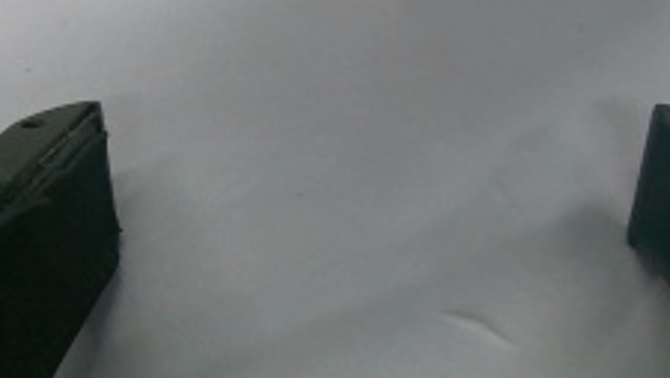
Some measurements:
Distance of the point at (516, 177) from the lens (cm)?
10.8
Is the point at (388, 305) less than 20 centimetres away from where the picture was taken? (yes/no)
Yes.
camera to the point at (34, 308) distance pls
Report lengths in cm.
7.4
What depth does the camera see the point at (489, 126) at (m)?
0.111
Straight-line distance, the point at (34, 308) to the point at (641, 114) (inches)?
3.9
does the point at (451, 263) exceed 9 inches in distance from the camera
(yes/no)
No.
